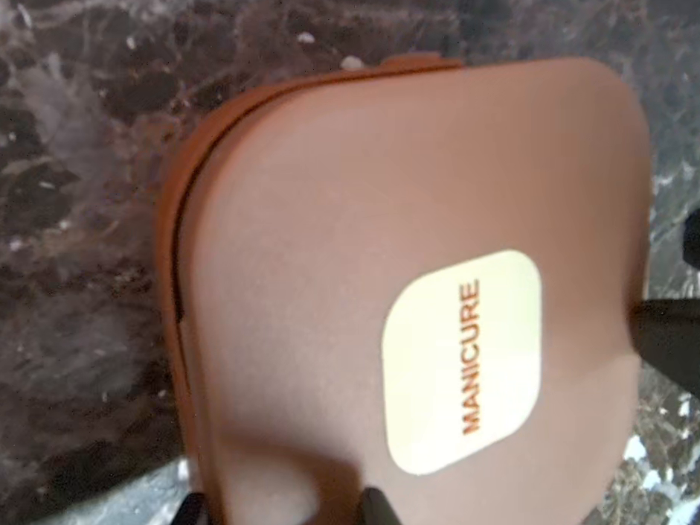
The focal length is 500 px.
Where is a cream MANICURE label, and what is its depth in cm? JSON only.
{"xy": [464, 319], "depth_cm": 9.7}
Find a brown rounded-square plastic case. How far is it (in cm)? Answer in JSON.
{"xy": [345, 182], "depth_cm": 8.2}
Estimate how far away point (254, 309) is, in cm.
7.9
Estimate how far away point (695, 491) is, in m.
0.20
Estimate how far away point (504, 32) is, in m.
0.12
